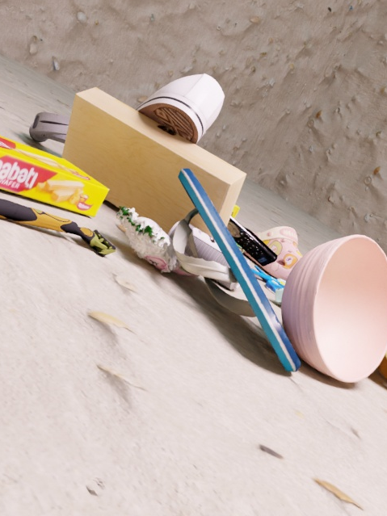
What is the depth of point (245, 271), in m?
0.750
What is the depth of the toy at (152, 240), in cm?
82.1
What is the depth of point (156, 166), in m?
0.975
